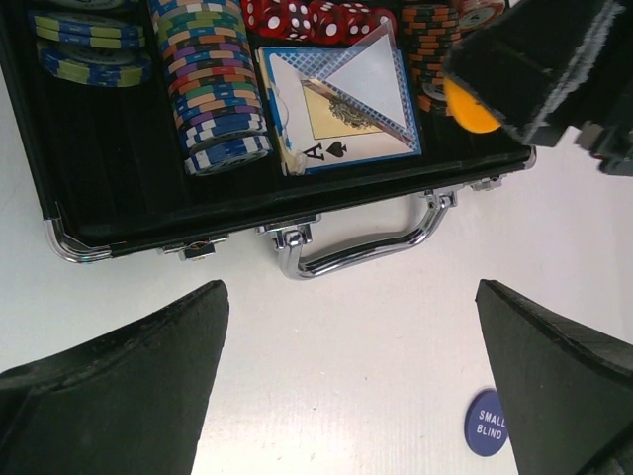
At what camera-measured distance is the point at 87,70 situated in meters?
0.170

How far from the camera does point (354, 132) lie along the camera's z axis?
0.231 meters

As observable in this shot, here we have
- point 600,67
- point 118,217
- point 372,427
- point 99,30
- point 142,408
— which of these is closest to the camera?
point 142,408

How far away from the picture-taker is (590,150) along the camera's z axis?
0.449ft

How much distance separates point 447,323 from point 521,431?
0.643 feet

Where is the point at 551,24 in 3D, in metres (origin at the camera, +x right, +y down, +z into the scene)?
(0.083, -0.076, 0.143)

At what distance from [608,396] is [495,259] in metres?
0.271

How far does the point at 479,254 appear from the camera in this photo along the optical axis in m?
0.315

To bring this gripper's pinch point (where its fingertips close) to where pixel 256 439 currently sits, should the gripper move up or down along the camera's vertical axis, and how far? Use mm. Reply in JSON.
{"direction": "down", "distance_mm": 91}

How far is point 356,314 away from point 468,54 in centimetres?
15.8

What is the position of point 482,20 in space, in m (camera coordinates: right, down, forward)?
(0.108, -0.141, 0.266)

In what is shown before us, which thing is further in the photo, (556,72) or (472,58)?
(472,58)

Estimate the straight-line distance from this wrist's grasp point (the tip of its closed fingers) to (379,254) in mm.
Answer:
125

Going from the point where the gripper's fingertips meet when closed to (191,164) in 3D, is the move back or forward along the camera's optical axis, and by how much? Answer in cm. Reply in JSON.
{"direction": "forward", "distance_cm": 4.8}

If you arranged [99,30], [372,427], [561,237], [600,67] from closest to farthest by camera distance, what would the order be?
1. [600,67]
2. [99,30]
3. [372,427]
4. [561,237]

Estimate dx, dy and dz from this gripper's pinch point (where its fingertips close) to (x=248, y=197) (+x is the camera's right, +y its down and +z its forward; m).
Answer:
(-0.044, -0.037, 0.055)

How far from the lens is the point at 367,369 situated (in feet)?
0.869

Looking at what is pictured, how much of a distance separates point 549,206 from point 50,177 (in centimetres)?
35.9

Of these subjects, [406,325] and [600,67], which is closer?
[600,67]

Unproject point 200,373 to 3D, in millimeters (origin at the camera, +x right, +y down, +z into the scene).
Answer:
(-33, 39, 125)

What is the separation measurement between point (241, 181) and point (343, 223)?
76 millimetres

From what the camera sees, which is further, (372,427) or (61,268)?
(372,427)

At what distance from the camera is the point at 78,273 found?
0.199 metres

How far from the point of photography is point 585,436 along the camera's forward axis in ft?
0.247

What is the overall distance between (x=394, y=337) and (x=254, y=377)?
0.311ft

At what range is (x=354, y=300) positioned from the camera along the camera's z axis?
264mm

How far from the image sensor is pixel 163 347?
0.102 m
